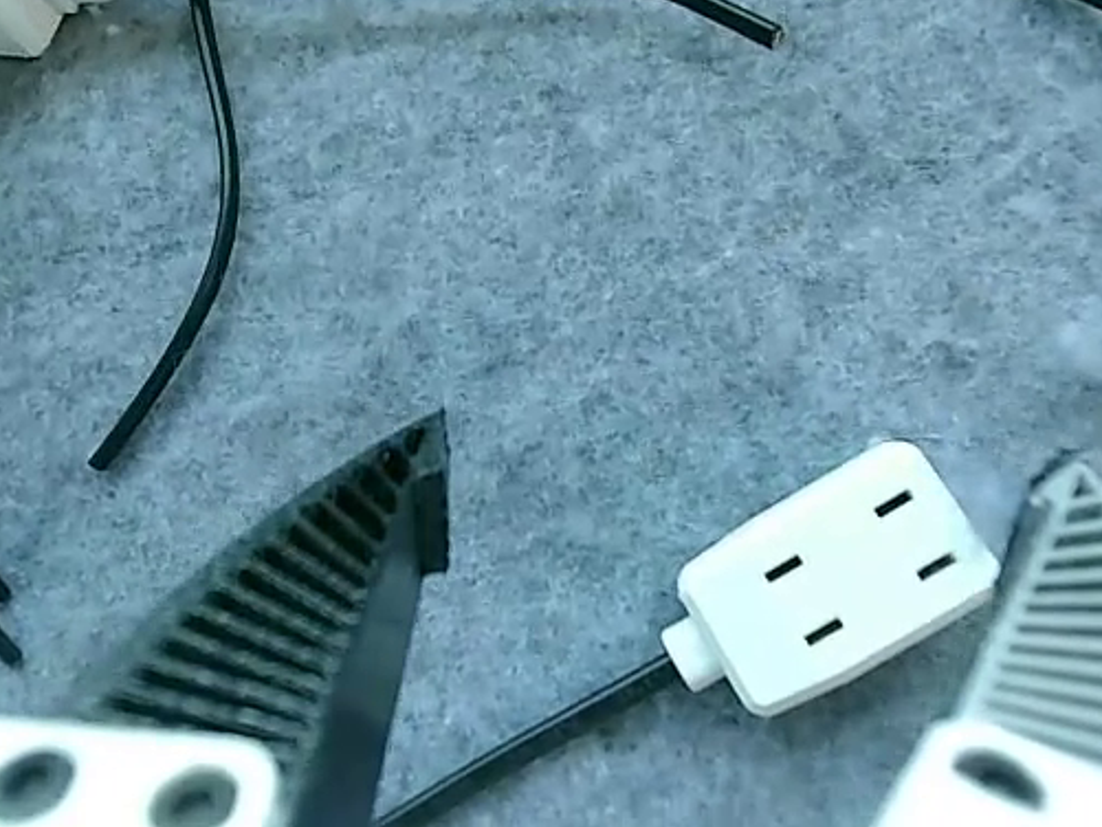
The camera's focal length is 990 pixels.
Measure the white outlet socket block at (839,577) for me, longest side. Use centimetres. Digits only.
5.6
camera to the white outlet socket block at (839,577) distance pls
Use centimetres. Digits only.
16.9
